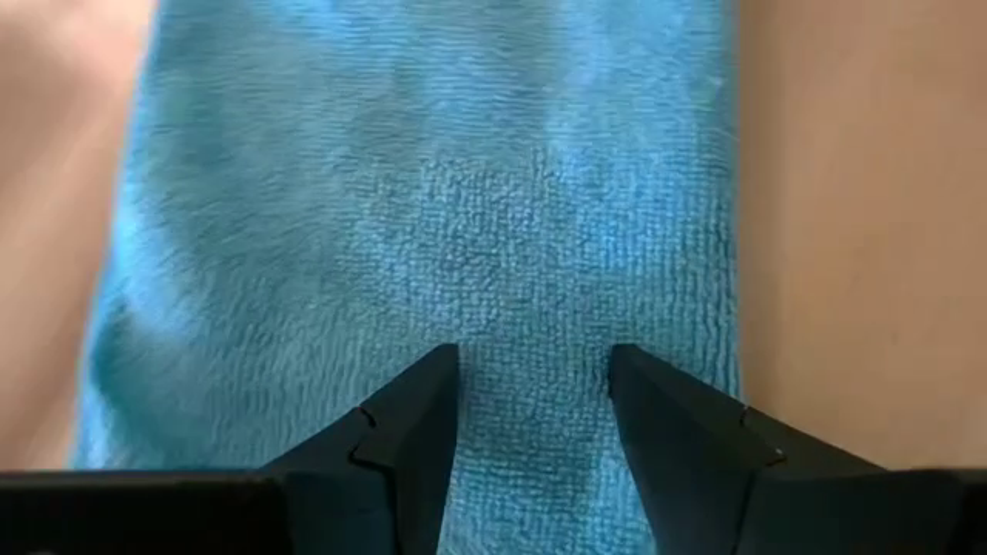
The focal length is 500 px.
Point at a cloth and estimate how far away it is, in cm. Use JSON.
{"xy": [429, 171], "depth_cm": 12.6}
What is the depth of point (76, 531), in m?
0.035
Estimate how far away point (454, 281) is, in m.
0.121
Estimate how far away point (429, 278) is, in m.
0.122
